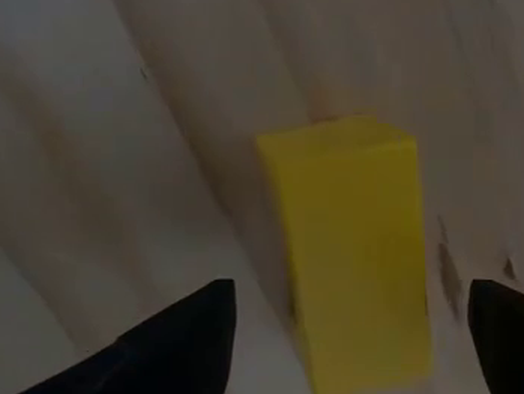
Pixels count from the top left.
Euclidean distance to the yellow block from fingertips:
18mm
